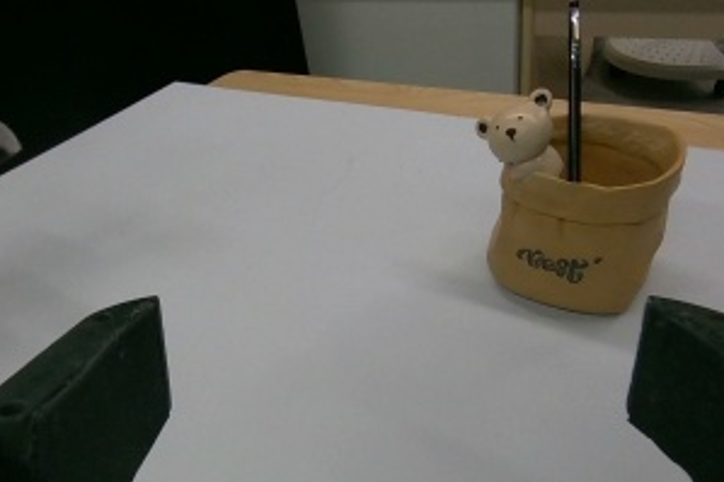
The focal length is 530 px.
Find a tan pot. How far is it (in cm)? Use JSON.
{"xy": [577, 236], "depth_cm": 23.5}
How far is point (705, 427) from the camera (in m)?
0.08
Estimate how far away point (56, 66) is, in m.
1.22
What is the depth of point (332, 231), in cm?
36.3
